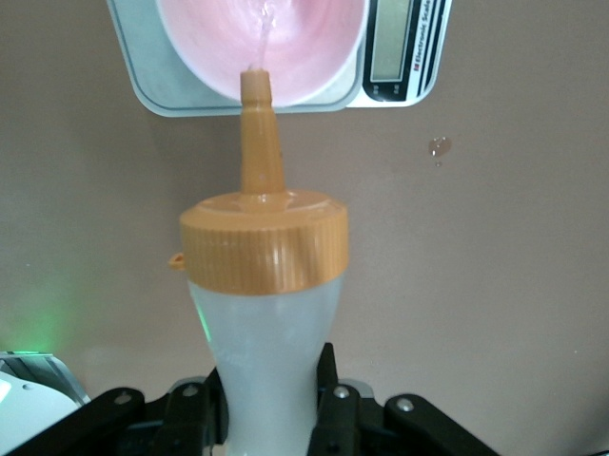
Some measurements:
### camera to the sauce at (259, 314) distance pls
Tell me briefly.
Depth: 99 mm.

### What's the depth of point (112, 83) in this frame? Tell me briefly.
264 mm from the camera.

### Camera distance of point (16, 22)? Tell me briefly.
Roughly 239 mm.

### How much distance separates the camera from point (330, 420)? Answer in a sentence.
It's roughly 98 mm from the lens.

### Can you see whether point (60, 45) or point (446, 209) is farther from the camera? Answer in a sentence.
Point (446, 209) is further.

